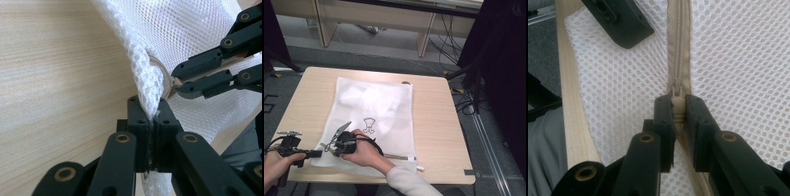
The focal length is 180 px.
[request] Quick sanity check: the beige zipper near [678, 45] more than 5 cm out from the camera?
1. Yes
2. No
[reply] 1
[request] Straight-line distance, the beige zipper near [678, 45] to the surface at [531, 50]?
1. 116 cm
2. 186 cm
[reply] 1
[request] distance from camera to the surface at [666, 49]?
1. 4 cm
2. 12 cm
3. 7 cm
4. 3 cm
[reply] 2
